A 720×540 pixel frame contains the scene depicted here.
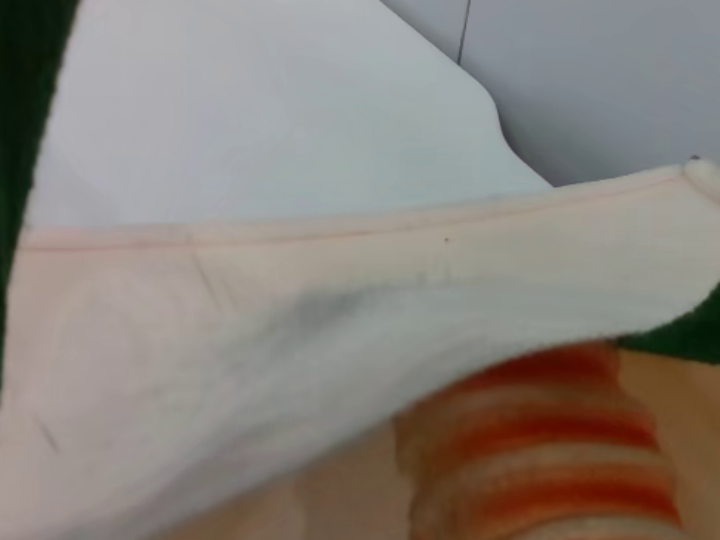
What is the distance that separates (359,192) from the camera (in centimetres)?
45.3

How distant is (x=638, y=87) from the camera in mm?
443

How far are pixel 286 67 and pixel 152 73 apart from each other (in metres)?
0.076

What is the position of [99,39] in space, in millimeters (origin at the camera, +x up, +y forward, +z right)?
(134, 534, -150)

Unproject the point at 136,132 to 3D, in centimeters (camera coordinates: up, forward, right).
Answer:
(7.2, 47.5, -11.6)

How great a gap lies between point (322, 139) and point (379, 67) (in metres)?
0.081

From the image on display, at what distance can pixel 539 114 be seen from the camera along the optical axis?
20.15 inches

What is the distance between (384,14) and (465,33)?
0.063 m

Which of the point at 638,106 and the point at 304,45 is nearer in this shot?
the point at 638,106

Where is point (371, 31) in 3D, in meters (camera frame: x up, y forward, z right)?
(0.148, 0.562, 0.007)

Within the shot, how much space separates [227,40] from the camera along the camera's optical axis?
543 mm

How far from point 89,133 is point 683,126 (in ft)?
0.975

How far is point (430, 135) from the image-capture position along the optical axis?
19.34 inches

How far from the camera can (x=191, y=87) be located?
1.661 feet

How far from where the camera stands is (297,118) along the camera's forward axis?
493 mm

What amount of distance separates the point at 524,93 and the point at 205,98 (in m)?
0.180

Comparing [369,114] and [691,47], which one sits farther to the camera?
[369,114]

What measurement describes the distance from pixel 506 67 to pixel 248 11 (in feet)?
0.549

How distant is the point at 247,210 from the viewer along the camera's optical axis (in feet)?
1.438

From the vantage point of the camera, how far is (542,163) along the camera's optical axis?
0.519 m
